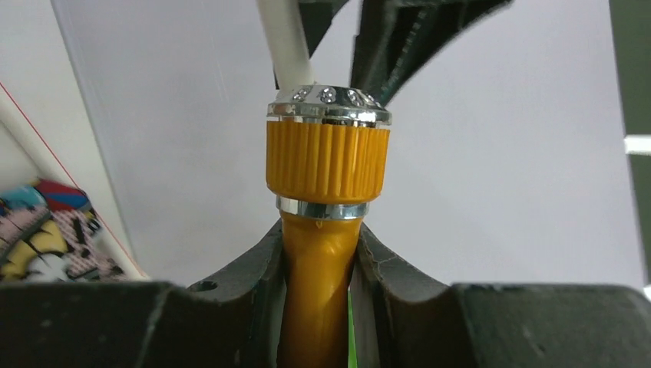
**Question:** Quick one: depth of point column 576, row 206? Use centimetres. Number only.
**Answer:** 61.4

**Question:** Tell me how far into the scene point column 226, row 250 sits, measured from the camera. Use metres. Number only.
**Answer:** 0.625

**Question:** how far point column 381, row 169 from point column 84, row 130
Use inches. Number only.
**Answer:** 23.7

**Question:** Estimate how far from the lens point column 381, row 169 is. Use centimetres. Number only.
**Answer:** 10.5

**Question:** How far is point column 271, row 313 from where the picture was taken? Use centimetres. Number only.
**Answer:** 8.5

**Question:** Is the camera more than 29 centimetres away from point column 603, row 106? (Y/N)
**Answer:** Y

